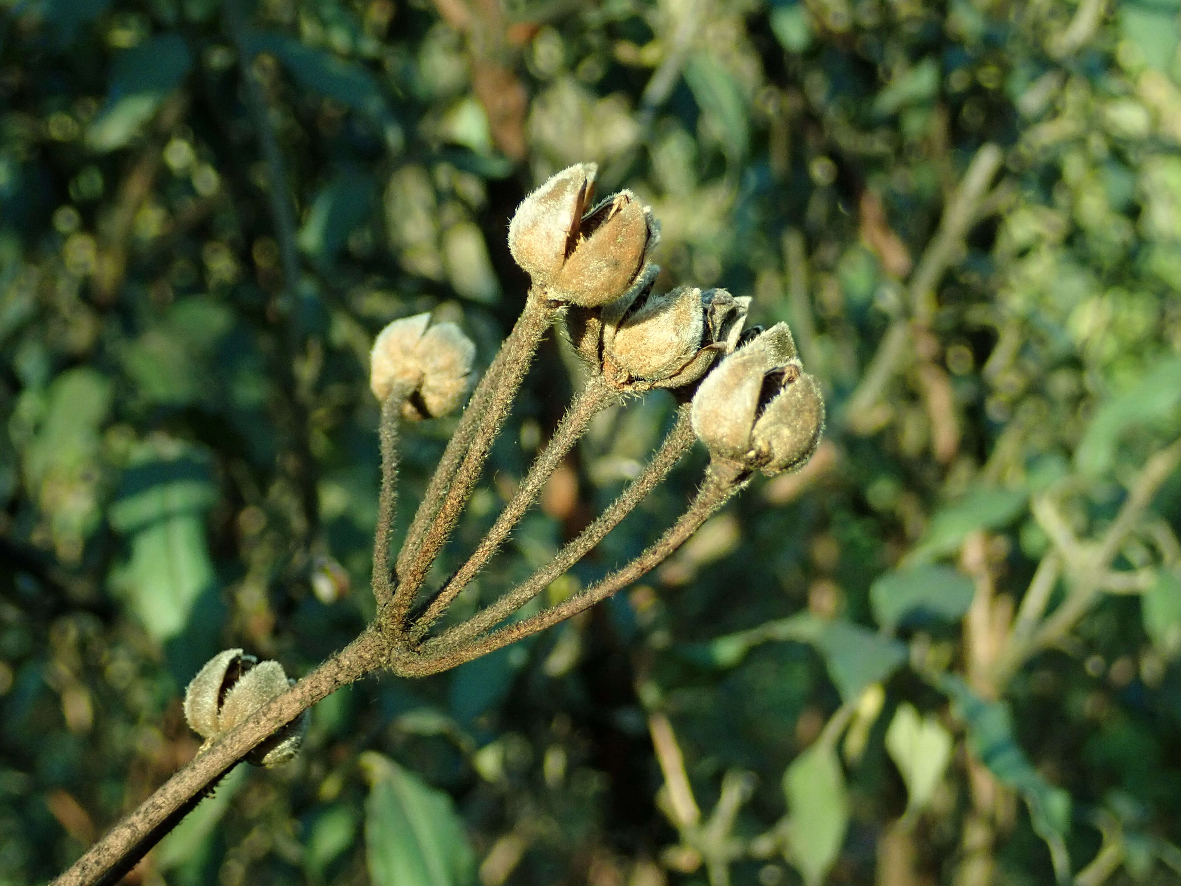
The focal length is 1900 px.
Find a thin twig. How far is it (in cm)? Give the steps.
Position in the image: (594, 593)
Endpoints: (406, 675), (746, 480)
Size in the image = sqrt((746 - 406)^2 + (675 - 480)^2) = 392 px
Real size: about 2.7 cm
Distance = focal length * real size / size in the image = 1900 * 2.7 / 392 = 13.1 cm
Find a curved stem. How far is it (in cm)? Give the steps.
Position in the image: (474, 456)
Endpoints: (391, 624), (542, 295)
Size in the image = sqrt((542 - 391)^2 + (624 - 295)^2) = 362 px
Real size: about 2.5 cm
Distance = focal length * real size / size in the image = 1900 * 2.5 / 362 = 13.1 cm
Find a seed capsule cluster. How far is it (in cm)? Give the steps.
Position in the image: (665, 326)
Endpoints: (526, 201), (809, 454)
Size in the image = sqrt((809 - 526)^2 + (454 - 201)^2) = 380 px
Real size: about 2.8 cm
Distance = focal length * real size / size in the image = 1900 * 2.8 / 380 = 14.0 cm
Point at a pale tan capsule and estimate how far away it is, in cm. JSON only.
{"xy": [240, 701], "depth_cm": 14.1}
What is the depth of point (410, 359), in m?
0.162
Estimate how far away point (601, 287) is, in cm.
13.5
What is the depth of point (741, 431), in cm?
13.7
